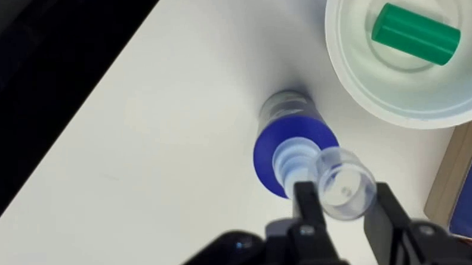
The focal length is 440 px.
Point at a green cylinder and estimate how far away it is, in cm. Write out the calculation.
Pixel: (415, 34)
Edge pixels: (375, 19), (455, 50)
Span in pixels = √((455 − 375)² + (50 − 19)²) = 86 px
Real span ≈ 6.6 cm
Depth = focal length × real span ÷ span in pixels = 440 × 6.6 ÷ 86 = 33.8 cm
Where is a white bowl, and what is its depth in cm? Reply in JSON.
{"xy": [337, 43], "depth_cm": 31.8}
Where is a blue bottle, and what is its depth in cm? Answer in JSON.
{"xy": [265, 156], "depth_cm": 26.0}
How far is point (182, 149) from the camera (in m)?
0.397
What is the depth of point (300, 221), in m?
0.132
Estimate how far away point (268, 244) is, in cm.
12.8
